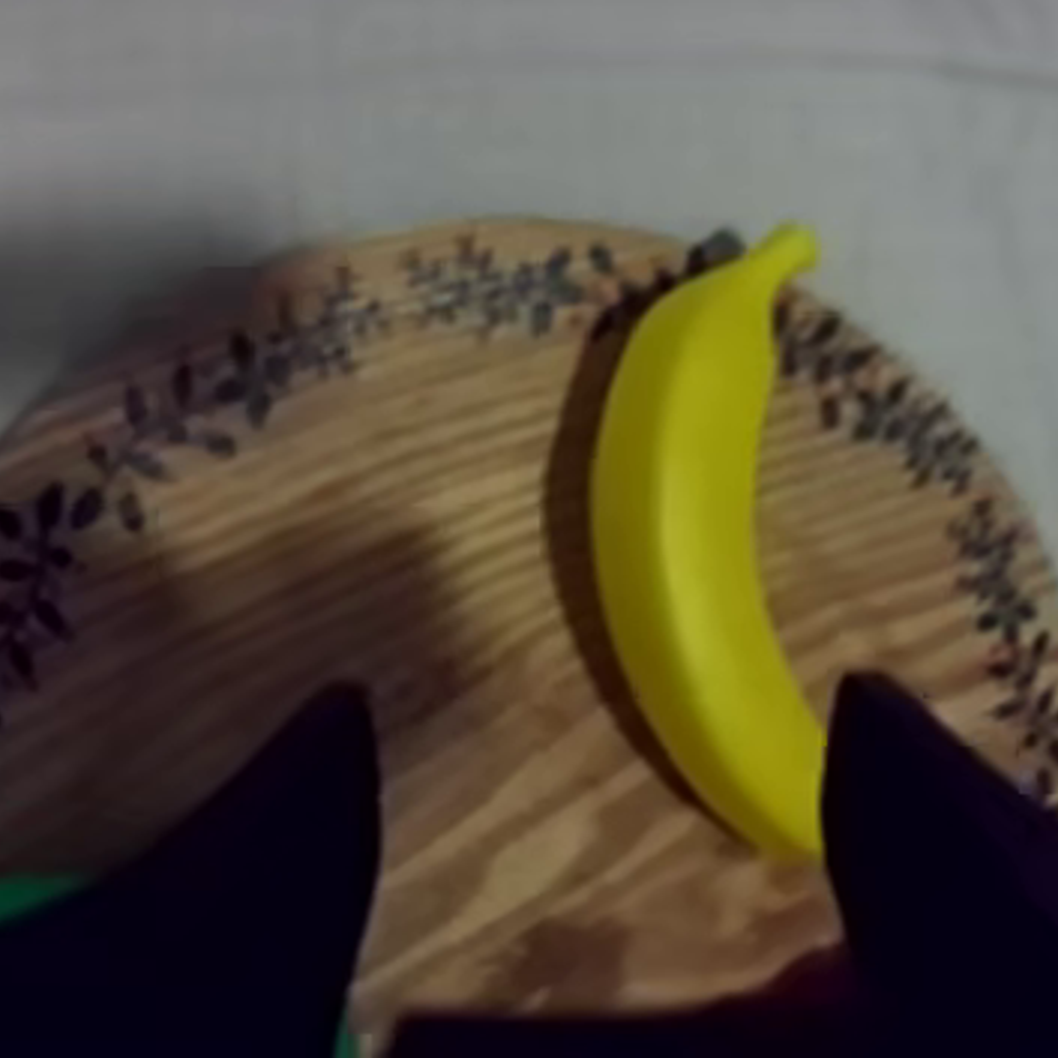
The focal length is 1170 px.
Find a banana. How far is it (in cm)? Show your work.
Location: (699, 576)
Edge pixels: (700, 272), (710, 818)
Apparent size = √((710 − 700)² + (818 − 272)²) = 546 px
Physical size ≈ 12.7 cm
Depth = focal length × physical size / apparent size = 1170 × 12.7 / 546 = 27.2 cm
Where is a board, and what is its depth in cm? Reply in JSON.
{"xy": [274, 564], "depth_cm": 24.9}
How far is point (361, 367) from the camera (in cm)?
25.2
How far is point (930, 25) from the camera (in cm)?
33.2
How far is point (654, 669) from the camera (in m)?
0.253
